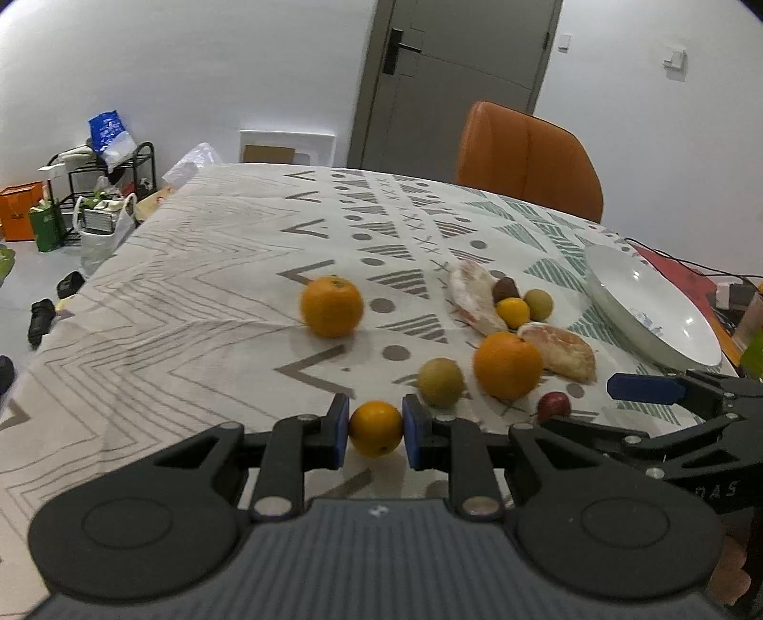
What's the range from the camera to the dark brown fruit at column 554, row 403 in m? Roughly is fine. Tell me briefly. Around 0.19 m.
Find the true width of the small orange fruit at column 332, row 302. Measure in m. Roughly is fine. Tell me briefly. Approximately 0.04 m.
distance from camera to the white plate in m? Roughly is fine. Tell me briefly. Looks like 0.35 m.
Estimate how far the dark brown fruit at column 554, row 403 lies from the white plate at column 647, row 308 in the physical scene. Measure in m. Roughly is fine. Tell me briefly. Close to 0.29 m.
